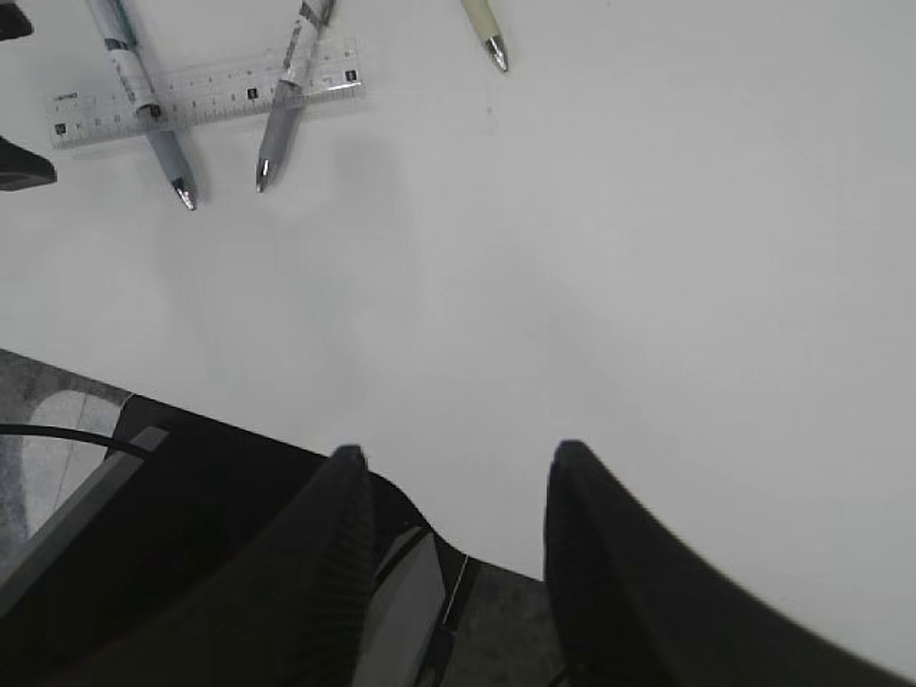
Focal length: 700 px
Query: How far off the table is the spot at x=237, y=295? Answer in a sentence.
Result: Its height is 0.0cm.
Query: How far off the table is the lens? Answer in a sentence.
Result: The camera is at 35.3cm.
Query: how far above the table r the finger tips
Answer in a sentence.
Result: I'd estimate 23.2cm.
